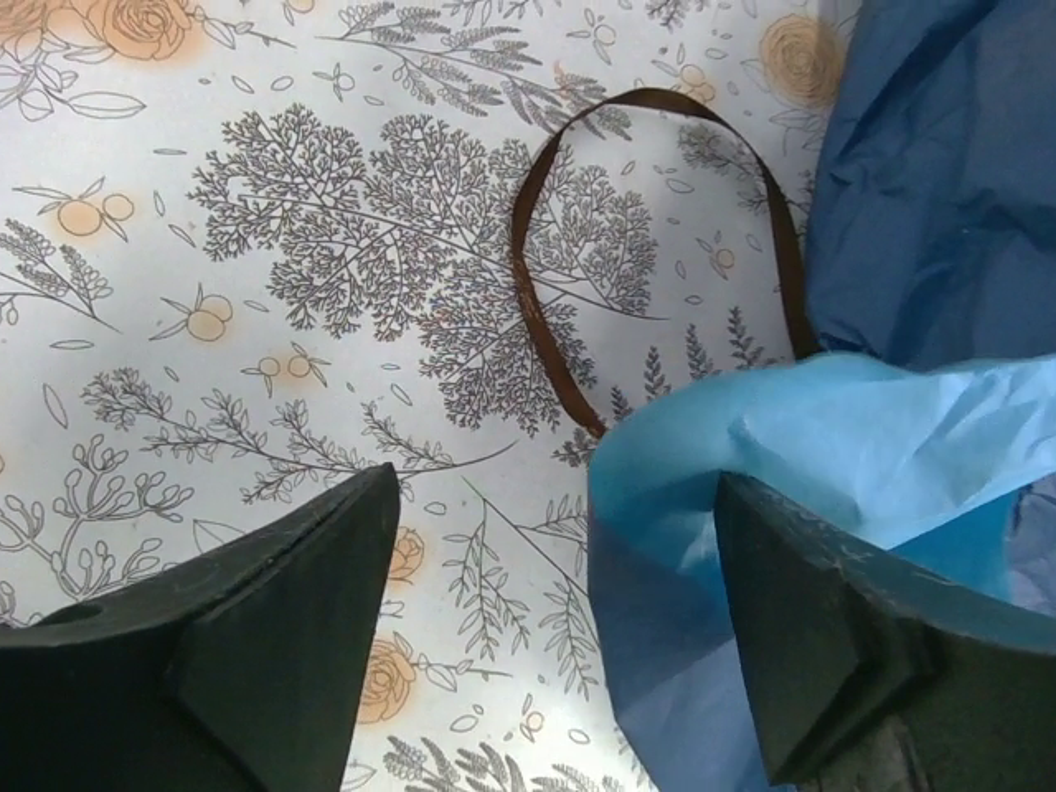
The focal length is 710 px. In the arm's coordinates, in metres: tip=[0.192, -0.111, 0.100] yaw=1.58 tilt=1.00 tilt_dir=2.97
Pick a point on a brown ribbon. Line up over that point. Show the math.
Brown ribbon: at (647, 98)
Spot straight below the gripper: (482, 485)
Error right in the image ~ 0.059 m
Error up in the image ~ 0.144 m
Image right, in the arm's axes = (cos(yaw), sin(yaw)) = (cos(1.58), sin(1.58)) = (-0.009, 1.000)
Image up, in the arm's axes = (-sin(yaw), cos(yaw)) = (-1.000, -0.009)
Move = error right * image right + error up * image up = 0.059 * (-0.009, 1.000) + 0.144 * (-1.000, -0.009) = (-0.145, 0.058) m
Target = tip + move = (0.192, -0.111) + (-0.145, 0.058) = (0.047, -0.053) m
Distance to move = sqrt((-0.145)**2 + 0.058**2) = 0.156 m
Lined up to begin with (within 0.02 m)? 0.156 >= 0.02, so no
